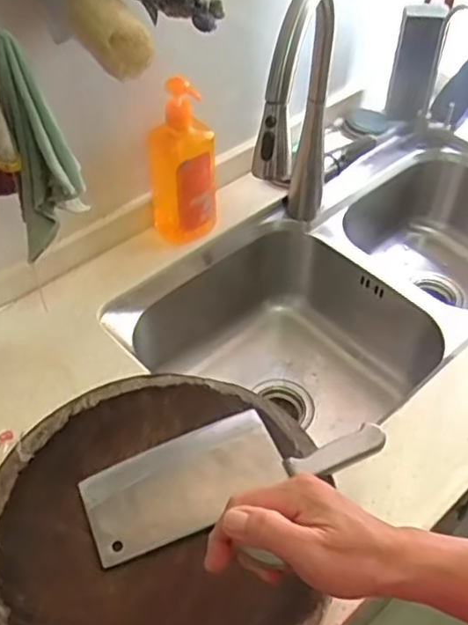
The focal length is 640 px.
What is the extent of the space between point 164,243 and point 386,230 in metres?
0.51

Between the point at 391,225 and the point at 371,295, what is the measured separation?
31.6 cm

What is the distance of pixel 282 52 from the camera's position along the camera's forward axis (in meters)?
0.77

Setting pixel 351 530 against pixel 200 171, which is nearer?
pixel 351 530

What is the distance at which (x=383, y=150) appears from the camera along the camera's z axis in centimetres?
124.0

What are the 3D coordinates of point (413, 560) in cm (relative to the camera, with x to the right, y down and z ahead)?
(11.3, 15.6, 40.4)

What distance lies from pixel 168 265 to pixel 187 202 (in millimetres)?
100

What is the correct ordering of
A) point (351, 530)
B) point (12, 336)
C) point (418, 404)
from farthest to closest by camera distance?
point (12, 336), point (418, 404), point (351, 530)

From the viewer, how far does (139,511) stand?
0.67m

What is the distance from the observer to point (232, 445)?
69.8 centimetres

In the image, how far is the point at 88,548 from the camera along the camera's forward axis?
64.7 cm

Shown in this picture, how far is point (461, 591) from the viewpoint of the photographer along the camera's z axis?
0.41 metres

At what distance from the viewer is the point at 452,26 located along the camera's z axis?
45.86 inches

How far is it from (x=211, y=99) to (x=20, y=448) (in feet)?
2.06

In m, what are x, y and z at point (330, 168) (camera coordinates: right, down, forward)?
(0.160, -0.239, 1.066)

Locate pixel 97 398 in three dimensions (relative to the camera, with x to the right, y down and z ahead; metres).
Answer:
(-0.162, 0.102, 0.761)

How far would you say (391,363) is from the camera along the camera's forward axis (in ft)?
3.46

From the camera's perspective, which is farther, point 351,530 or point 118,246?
point 118,246

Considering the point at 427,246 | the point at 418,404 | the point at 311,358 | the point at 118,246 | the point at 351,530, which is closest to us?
the point at 351,530

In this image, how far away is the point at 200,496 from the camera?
671 mm

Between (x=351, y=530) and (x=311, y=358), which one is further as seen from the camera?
(x=311, y=358)

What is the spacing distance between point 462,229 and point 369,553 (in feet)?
3.24

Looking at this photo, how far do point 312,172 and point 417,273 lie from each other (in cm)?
35.0
